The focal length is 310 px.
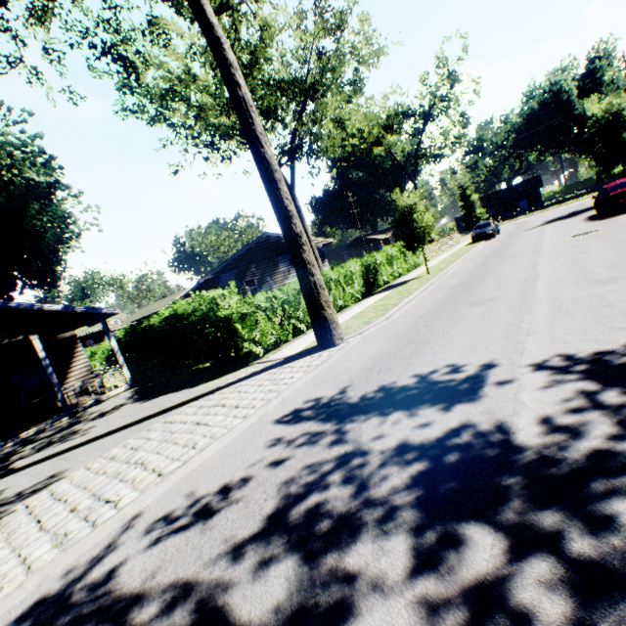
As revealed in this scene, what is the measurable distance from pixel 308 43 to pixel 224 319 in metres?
22.3

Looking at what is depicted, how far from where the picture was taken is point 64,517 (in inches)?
192

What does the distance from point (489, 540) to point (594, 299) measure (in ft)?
20.7

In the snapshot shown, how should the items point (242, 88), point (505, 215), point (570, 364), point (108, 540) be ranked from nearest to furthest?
point (108, 540) → point (570, 364) → point (242, 88) → point (505, 215)

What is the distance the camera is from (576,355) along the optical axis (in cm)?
461

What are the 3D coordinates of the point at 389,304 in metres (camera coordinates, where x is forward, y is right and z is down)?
(13.02, 3.19, -0.35)

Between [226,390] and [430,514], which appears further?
[226,390]

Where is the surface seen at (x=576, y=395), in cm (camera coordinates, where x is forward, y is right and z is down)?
(375, 316, 99)

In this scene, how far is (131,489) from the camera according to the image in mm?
5066

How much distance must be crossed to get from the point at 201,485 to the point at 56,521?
96.2 inches

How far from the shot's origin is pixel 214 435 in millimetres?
6090

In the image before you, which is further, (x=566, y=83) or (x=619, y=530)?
(x=566, y=83)

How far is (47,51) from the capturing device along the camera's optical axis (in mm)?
12961

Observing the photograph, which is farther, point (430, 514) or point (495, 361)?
point (495, 361)

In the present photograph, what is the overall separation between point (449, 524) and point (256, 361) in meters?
9.33

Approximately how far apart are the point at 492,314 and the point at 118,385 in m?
15.3

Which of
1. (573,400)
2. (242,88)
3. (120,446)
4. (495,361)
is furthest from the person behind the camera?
(242,88)

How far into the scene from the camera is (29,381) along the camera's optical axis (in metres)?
23.2

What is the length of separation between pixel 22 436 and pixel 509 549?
51.3ft

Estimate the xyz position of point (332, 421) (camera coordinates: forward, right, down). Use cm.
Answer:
(514, 31, 177)

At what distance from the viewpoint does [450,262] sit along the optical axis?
798 inches

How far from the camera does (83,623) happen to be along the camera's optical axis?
115 inches

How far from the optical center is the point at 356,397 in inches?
223
